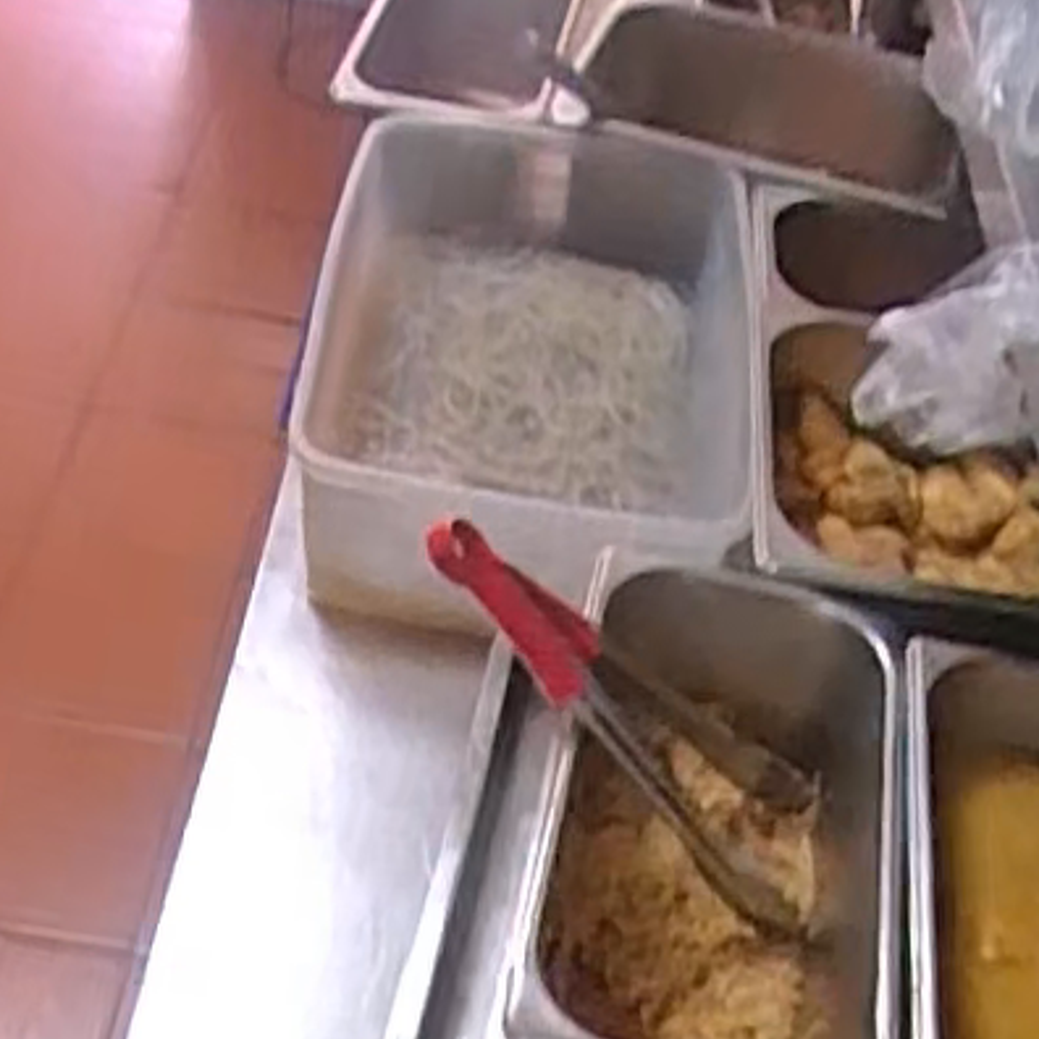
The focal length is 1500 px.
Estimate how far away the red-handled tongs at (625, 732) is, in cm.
77.8
